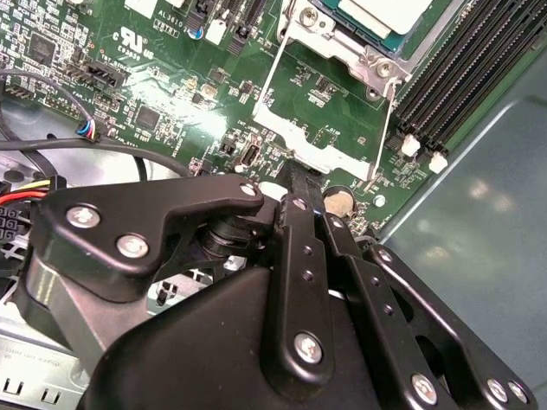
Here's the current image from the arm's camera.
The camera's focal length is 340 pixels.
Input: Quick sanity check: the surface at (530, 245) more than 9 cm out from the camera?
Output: Yes
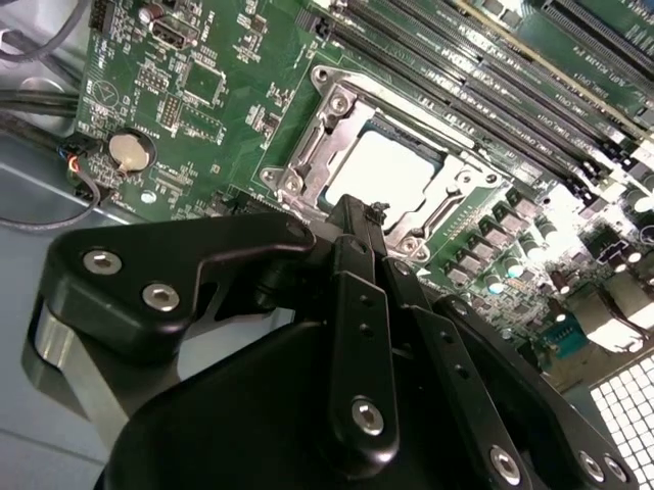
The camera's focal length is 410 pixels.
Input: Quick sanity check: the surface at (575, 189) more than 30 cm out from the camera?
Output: No
